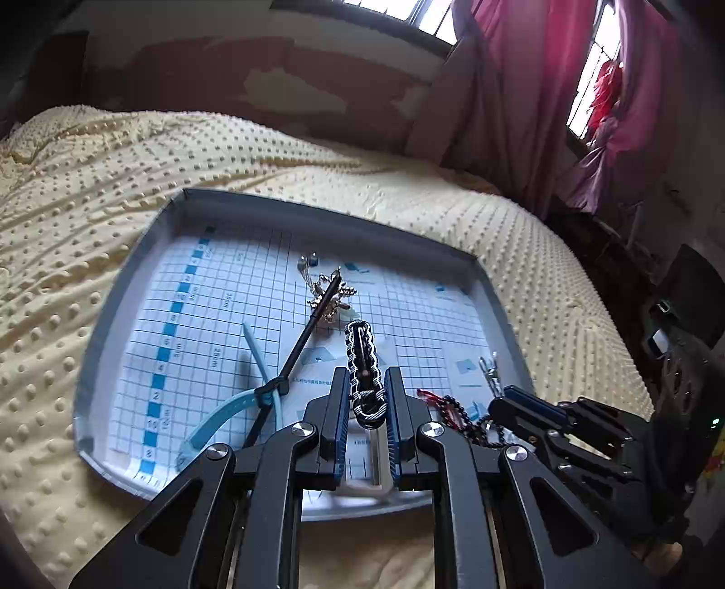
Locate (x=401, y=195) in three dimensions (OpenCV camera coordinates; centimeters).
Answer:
(6.9, -20.1, 47.9)

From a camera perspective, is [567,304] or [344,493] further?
[567,304]

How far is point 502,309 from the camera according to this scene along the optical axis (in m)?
0.283

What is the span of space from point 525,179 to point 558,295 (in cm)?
72.6

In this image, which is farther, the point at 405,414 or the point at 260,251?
the point at 260,251

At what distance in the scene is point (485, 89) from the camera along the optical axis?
0.699 meters

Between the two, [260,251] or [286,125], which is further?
[286,125]

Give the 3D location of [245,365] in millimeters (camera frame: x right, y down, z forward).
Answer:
(-80, 40, 173)

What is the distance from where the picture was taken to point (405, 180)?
676mm

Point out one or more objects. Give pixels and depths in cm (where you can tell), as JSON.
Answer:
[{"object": "black-and-white braided bracelet", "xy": [363, 371]}, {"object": "black hairpin", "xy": [303, 340], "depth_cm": 18.9}, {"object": "grey tray", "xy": [113, 290]}, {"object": "gold brooch", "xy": [321, 282], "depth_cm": 23.9}]

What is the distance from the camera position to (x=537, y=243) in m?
0.462

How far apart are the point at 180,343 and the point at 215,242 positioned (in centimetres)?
10.7

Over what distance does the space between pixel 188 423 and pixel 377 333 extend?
16.3cm

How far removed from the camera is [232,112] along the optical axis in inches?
28.47

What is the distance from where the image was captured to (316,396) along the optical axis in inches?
7.10

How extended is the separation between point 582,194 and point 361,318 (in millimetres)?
1275

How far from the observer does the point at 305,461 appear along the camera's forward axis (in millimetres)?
70

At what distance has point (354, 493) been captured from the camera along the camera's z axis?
0.126 metres
